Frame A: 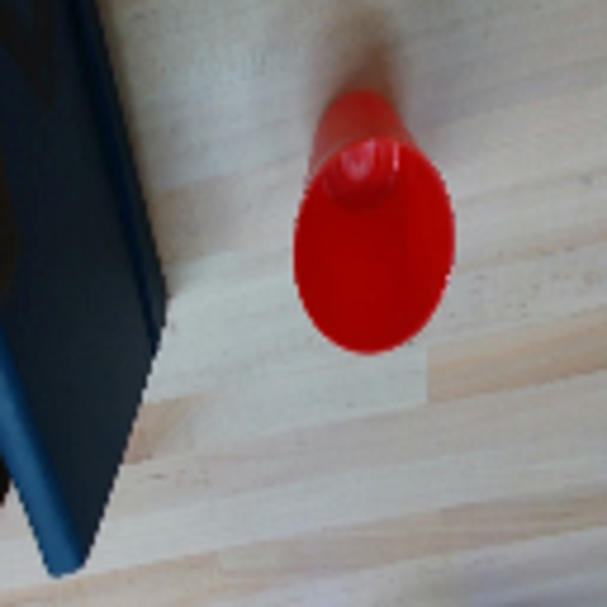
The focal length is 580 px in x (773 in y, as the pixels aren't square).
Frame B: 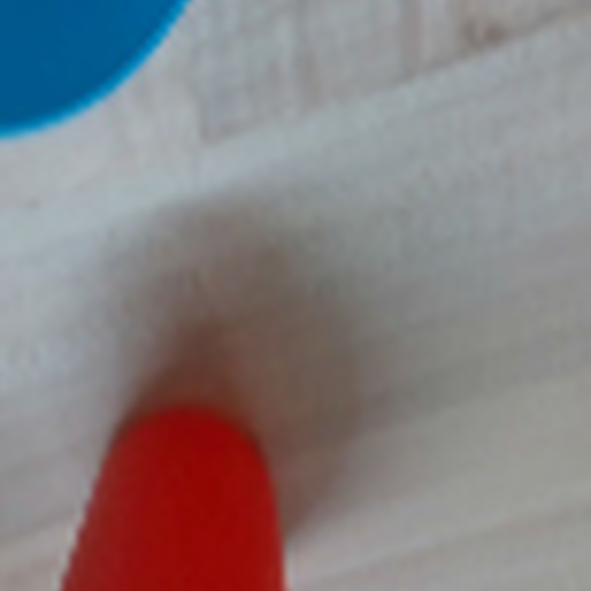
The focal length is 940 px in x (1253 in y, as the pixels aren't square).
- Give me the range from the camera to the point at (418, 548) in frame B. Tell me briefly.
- It's about 263 mm away.
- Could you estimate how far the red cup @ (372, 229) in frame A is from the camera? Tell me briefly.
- Maybe 307 mm.
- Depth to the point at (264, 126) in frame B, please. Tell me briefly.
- It's about 218 mm away.
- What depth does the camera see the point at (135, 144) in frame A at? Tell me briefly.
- It's roughly 311 mm from the lens.
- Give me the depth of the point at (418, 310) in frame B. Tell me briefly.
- 236 mm, roughly.
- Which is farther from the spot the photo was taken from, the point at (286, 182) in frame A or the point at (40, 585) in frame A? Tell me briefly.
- Farther: the point at (40, 585) in frame A
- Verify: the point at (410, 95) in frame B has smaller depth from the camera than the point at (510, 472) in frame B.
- yes
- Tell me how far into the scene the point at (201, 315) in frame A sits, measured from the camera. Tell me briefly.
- Somewhere near 352 mm.
